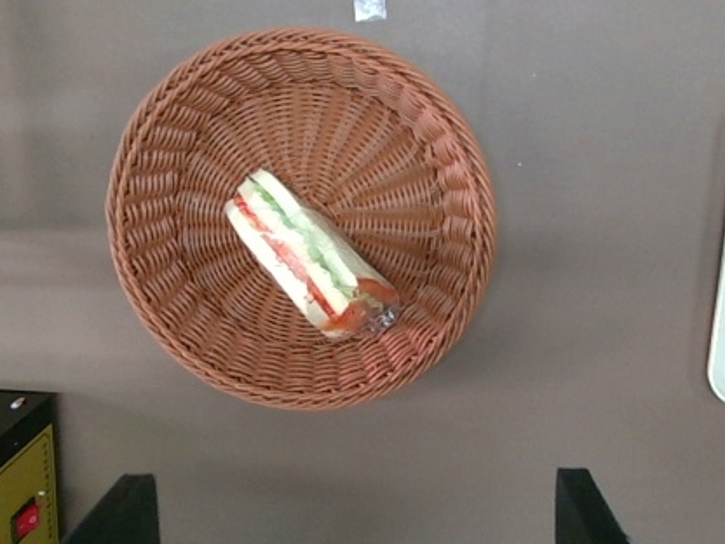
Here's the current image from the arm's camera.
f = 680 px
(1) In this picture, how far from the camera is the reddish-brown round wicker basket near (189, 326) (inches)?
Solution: 22.0 inches.
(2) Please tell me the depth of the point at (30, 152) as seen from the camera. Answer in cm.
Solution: Maybe 57.4 centimeters.
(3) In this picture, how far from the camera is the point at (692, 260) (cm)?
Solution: The camera is 55.0 centimeters from the point at (692, 260).
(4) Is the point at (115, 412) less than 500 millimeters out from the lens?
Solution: No
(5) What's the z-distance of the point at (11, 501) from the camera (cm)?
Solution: It's 55.6 centimeters away.
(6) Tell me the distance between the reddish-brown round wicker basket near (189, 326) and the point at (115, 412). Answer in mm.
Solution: Looks like 131 millimeters.
